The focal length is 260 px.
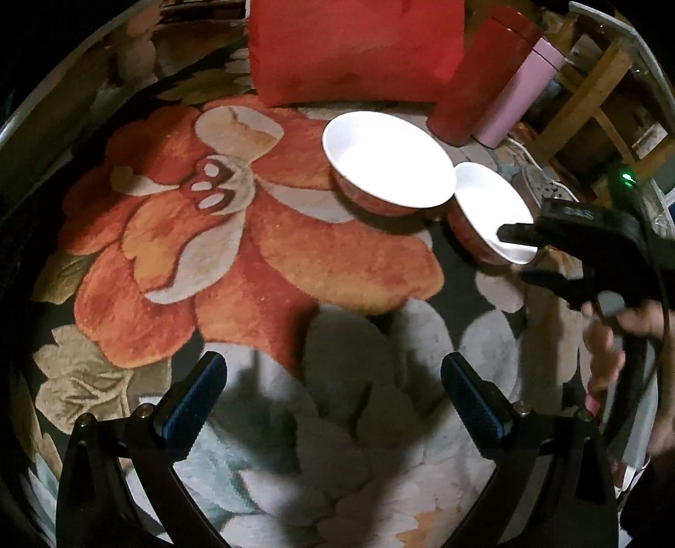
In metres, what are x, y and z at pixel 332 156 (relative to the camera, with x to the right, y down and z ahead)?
(-0.002, -0.095, 0.183)

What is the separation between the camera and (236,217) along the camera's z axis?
0.626 ft

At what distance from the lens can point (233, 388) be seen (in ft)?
0.486

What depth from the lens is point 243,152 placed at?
0.216 meters

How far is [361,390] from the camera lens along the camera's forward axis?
16.6 centimetres

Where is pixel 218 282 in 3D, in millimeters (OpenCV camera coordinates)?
(-82, 1, 171)

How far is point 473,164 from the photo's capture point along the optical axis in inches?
8.31

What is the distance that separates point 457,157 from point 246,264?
0.291m

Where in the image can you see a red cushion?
(349,46)

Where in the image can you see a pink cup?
(519,92)

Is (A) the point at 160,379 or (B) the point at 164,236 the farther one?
(B) the point at 164,236

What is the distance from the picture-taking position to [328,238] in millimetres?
201

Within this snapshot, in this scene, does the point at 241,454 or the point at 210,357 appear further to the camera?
the point at 241,454

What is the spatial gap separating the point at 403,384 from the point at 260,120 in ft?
0.950

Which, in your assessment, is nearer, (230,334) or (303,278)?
(230,334)

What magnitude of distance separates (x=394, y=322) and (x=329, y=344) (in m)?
0.052

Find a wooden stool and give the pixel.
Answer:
[598, 84]

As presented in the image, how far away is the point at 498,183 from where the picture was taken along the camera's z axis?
217mm

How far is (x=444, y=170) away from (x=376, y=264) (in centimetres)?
10.3

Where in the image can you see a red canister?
[476, 76]

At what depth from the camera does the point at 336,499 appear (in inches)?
5.21
